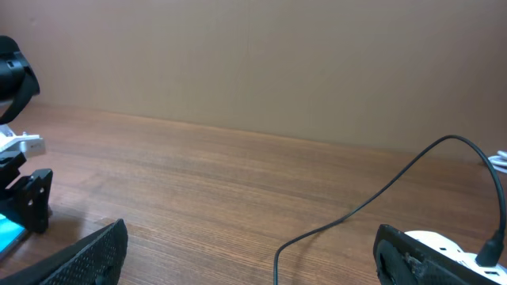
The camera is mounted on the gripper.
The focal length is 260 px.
fingertip-to-phone at (14, 234) lateral offset - left: 29.9 cm
the phone at (14, 234) offset from the jaw tips along pointing direction - 17.0 cm
